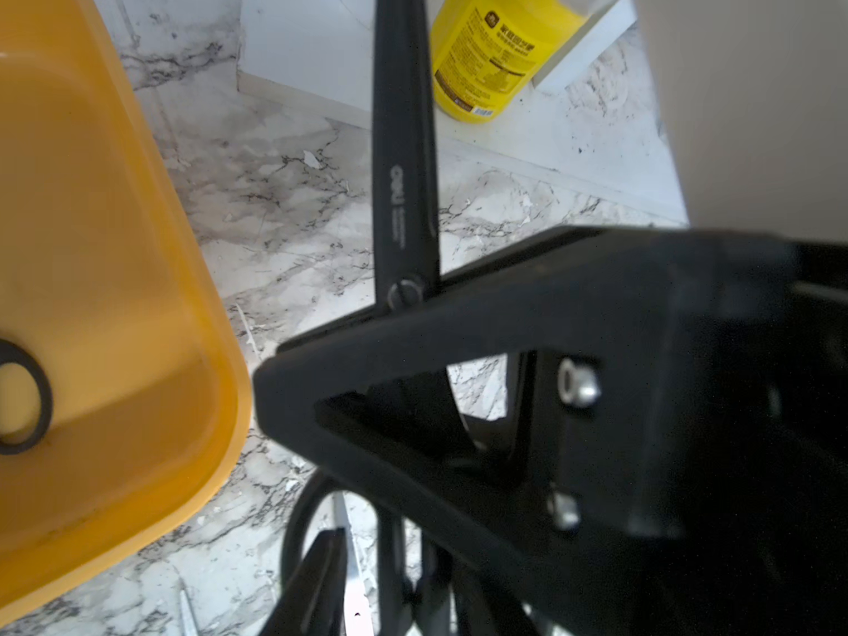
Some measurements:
Input: fingertips—the storage box at (59, 169) distance? Use cm. Format: JSON
Output: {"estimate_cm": 24.5}
